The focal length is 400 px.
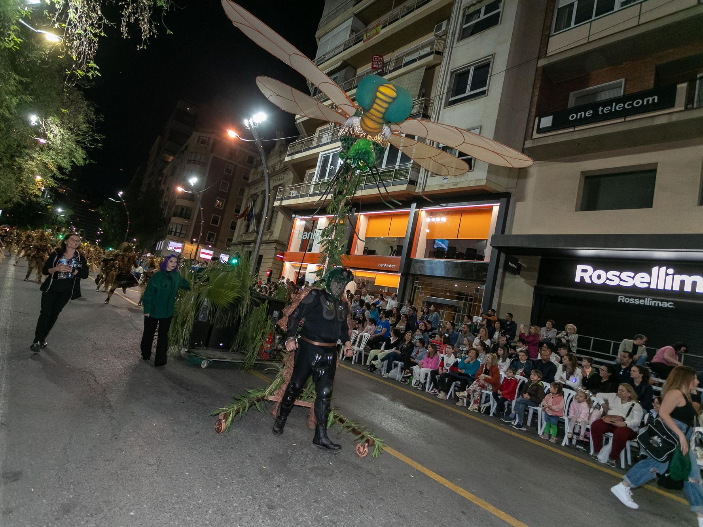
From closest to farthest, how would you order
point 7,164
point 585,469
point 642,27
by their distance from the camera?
point 585,469
point 642,27
point 7,164

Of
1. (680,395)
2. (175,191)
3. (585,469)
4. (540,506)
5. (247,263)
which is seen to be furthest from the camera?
(175,191)

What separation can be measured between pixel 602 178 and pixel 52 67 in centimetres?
2280

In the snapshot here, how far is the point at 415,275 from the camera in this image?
19361 mm

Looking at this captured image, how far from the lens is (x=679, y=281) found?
11721mm

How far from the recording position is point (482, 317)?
13.5 m

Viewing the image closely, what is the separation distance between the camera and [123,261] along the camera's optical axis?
1406 cm

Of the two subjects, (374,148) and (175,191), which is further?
(175,191)

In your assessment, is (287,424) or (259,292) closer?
(287,424)

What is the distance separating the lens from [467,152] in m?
4.88

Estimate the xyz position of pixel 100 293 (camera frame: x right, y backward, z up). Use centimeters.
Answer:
(-1003, -1542, -121)

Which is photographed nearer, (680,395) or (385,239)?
(680,395)

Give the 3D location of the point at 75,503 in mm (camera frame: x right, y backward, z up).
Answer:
(-1800, -2512, -1565)

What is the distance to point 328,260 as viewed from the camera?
5176 millimetres

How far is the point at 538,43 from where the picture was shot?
16.8 meters

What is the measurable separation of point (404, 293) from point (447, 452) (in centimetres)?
1435

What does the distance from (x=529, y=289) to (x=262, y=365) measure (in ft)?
37.1

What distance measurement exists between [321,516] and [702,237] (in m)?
12.6

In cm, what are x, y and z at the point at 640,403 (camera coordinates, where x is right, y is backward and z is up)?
(505, -712, -246)

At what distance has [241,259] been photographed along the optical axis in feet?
25.8

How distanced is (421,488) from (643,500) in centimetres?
310

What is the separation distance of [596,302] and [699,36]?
8.97 m

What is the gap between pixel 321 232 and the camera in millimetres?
5274
